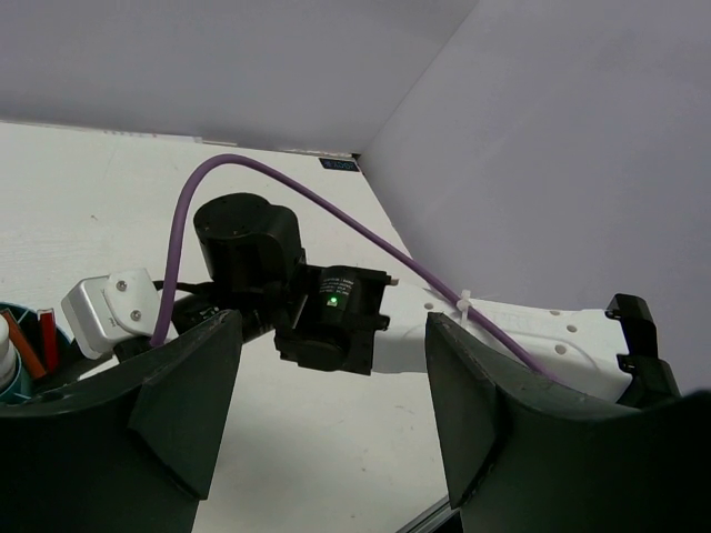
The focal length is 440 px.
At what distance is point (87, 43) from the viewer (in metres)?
0.587

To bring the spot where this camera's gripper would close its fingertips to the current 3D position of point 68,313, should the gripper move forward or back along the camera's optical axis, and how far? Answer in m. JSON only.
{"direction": "forward", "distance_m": 0.097}

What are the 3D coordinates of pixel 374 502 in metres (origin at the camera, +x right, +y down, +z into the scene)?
(0.037, 0.308, 0.576)

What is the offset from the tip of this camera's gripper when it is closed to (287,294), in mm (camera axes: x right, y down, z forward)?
(-39, 1, 172)

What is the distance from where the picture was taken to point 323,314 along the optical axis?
0.323m

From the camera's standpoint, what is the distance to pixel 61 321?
1.630 feet

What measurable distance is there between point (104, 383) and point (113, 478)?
2.0 centimetres

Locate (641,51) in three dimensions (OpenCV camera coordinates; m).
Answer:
(0.442, -0.329, 0.647)

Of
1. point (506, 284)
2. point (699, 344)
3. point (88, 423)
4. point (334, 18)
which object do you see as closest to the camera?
point (88, 423)

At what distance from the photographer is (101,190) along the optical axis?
62.2cm

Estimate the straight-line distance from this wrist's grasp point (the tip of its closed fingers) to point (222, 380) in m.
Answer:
0.041

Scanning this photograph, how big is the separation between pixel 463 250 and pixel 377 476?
0.493 m

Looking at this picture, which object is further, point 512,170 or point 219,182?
point 512,170

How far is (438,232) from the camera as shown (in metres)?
0.949

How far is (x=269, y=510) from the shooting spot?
0.501 metres

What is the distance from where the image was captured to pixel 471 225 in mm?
890

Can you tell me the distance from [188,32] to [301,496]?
662 millimetres

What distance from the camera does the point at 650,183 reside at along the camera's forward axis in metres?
0.655

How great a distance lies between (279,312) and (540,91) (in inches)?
27.03

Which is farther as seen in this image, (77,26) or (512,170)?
(512,170)

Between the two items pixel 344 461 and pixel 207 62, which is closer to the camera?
pixel 344 461

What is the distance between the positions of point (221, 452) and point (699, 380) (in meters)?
0.681

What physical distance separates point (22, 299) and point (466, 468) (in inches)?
21.88

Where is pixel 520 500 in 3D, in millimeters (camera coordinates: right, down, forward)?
(27, 36, 68)

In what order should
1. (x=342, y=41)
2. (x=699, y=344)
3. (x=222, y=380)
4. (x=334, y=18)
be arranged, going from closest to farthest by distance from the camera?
1. (x=222, y=380)
2. (x=699, y=344)
3. (x=334, y=18)
4. (x=342, y=41)

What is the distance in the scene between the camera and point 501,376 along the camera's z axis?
88 mm

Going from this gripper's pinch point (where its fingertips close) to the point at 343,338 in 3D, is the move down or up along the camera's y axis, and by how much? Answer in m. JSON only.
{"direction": "down", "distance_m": 0.033}
